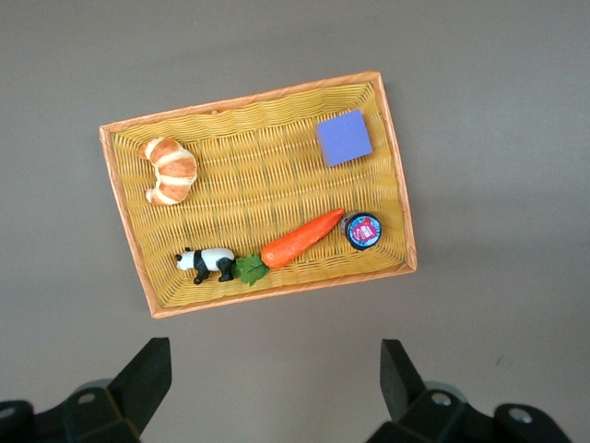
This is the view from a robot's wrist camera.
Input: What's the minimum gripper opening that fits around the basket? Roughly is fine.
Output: Approximately 11 inches.
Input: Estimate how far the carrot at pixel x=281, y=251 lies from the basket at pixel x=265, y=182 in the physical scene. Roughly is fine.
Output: Approximately 4 inches.
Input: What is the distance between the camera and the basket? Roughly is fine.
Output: Approximately 22 inches.
